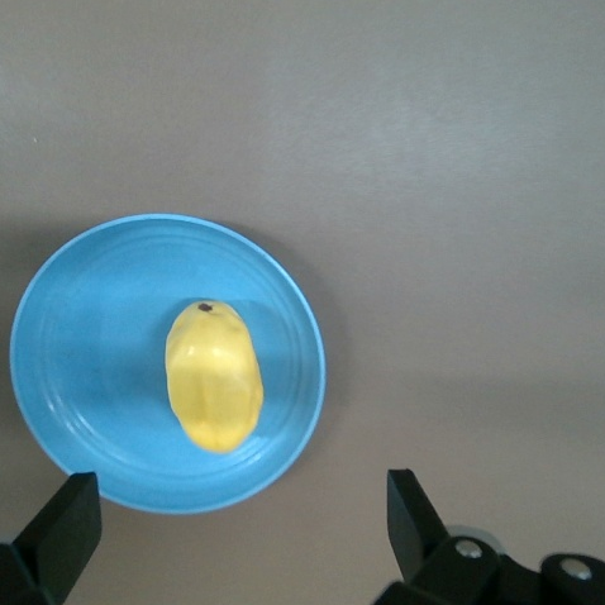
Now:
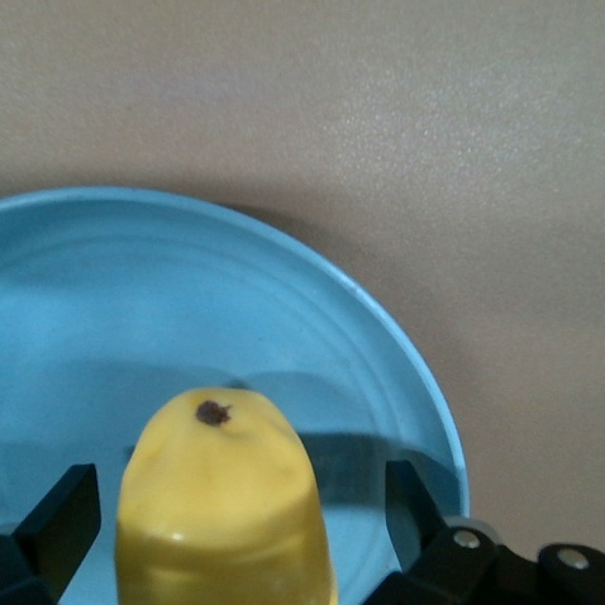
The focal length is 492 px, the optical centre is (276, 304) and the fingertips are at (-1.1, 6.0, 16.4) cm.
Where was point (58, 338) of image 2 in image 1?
[131, 286]
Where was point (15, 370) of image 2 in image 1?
[109, 302]
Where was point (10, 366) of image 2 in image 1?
[106, 301]
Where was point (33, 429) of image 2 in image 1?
[117, 333]
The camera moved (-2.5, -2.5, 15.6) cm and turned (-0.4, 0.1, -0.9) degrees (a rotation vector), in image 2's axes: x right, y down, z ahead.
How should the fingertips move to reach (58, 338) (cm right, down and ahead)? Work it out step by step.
In image 1: (131, 286)
Lens distortion: small
Without the rotation = (131, 286) rotated by (0.4, -0.1, 0.9) degrees = (130, 280)
Disparity in x = 130 − 58 = 72 px
Pixels from centre = 130 − 276 = -146 px
Depth = (focal length × move right − pixels from centre × move ahead) ÷ disparity = (492 × (-2.5) − (-146) × 15.6) ÷ 72 = (-1230 − (-2277.6)) ÷ 72 = 1047.6 ÷ 72 = 14.5 cm
Right of the camera = (x − centre x) × depth ÷ focal length = (58 − 276) × 14.5 ÷ 492 = -6.4 cm
Down from the camera = (y − centre y) × depth ÷ focal length = (338 − 304) × 14.5 ÷ 492 = 1.0 cm
From the fingertips = (right, down, depth) − fingertips = (-6.4, 1.0, 14.5) − (-1.1, 6.0, 16.4) = (-5.3, -5.0, -1.9) cm
Between the fingers? no
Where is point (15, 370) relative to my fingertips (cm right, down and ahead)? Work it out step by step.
In image 1: (109, 302)
Lens distortion: small
Without the rotation = (109, 302) rotated by (0.4, -0.1, 0.9) degrees = (108, 296)
Disparity in x = 108 − 15 = 93 px
Pixels from centre = 108 − 276 = -168 px
Depth = (focal length × move right − pixels from centre × move ahead) ÷ disparity = (492 × (-2.5) − (-168) × 15.6) ÷ 93 = (-1230 − (-2620.8)) ÷ 93 = 1390.8 ÷ 93 = 15.0 cm
Right of the camera = (x − centre x) × depth ÷ focal length = (15 − 276) × 15.0 ÷ 492 = -8.0 cm
Down from the camera = (y − centre y) × depth ÷ focal length = (370 − 304) × 15.0 ÷ 492 = 2.0 cm
From the fingertips = (right, down, depth) − fingertips = (-8.0, 2.0, 15.0) − (-1.1, 6.0, 16.4) = (-6.9, -4.0, -1.4) cm
Between the fingers? no
